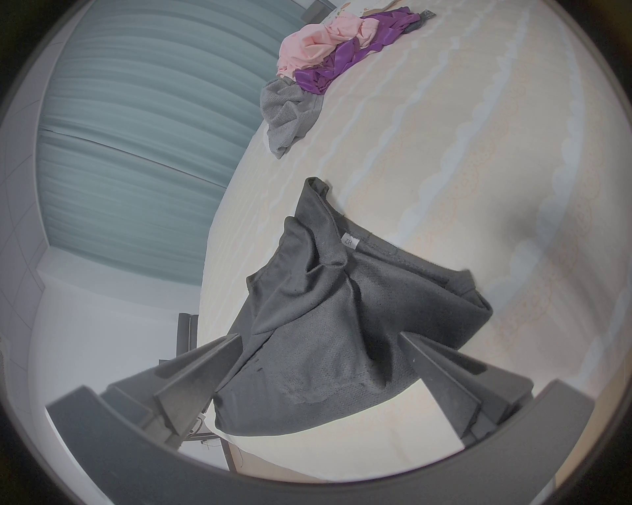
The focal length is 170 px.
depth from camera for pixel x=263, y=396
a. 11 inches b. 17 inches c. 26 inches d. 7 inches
d.
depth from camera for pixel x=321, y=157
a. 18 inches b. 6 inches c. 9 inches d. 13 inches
c.
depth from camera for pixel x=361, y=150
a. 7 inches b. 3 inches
a.
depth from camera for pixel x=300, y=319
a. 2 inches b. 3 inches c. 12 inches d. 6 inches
d.
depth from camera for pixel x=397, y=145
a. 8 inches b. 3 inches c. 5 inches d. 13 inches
c.
